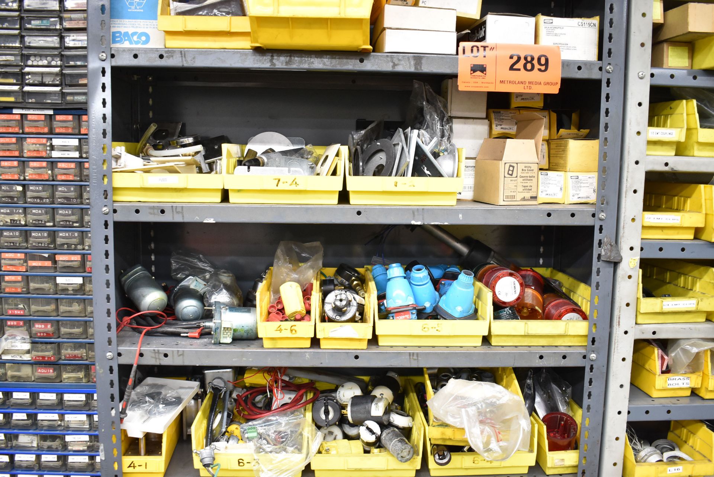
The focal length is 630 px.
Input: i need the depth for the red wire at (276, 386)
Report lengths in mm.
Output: approximately 1329 millimetres
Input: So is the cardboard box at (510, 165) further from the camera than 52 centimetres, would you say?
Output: yes
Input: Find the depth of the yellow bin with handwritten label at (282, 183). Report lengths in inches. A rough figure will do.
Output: approximately 45 inches
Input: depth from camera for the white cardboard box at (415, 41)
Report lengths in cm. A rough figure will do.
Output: approximately 113 centimetres
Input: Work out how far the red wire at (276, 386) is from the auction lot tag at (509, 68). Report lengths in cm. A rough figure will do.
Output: approximately 78 centimetres
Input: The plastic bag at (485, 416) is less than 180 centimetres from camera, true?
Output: yes
